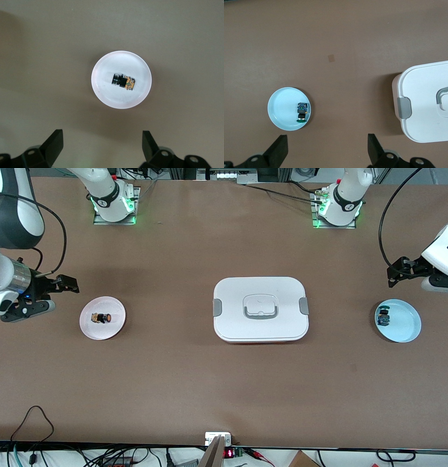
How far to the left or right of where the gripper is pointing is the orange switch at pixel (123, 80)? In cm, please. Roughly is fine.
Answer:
Right 4 cm
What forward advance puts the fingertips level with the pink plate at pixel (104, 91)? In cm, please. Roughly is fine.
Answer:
29 cm
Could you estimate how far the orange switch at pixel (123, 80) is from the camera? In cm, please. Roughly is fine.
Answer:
40 cm
